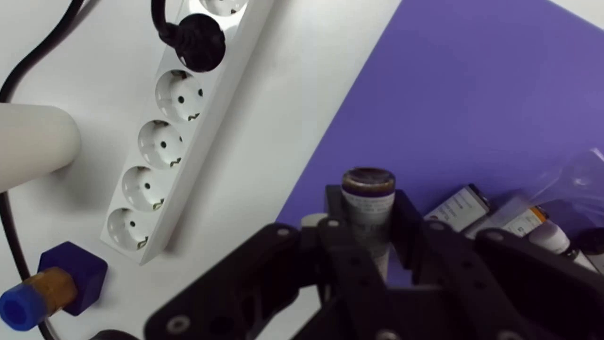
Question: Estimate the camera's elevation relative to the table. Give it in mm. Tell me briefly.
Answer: The camera is 283mm above the table.

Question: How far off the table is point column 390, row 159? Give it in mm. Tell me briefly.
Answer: Measured up from the table, point column 390, row 159 is at 0mm.

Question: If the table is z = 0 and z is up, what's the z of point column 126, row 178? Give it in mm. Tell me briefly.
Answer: Point column 126, row 178 is 36mm above the table.

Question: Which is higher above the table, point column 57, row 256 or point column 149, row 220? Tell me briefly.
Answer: The one that's higher is point column 149, row 220.

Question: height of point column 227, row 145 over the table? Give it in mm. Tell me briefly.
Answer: Point column 227, row 145 is 0mm above the table.

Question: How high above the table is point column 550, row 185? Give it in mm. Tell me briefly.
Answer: Measured up from the table, point column 550, row 185 is at 62mm.

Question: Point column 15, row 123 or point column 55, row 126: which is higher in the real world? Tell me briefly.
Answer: The one that's higher is point column 15, row 123.

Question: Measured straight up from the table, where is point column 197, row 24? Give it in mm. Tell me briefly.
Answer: Measured up from the table, point column 197, row 24 is at 46mm.

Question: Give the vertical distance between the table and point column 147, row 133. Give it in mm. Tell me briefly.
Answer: Relative to the table, the height of point column 147, row 133 is 32mm.

